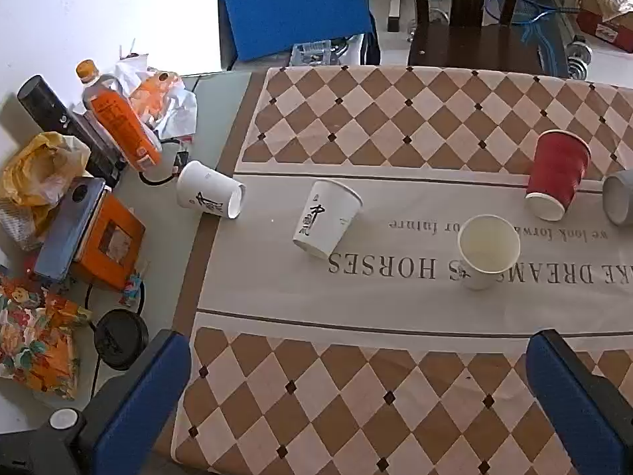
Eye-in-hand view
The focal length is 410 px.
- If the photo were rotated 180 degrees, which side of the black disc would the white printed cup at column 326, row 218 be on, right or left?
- left
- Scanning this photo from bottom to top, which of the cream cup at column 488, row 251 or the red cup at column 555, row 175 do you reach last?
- the red cup
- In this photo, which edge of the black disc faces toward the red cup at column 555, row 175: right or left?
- right
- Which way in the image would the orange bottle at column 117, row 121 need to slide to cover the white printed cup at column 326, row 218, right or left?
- right
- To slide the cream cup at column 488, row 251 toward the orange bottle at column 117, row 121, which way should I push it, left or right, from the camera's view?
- left
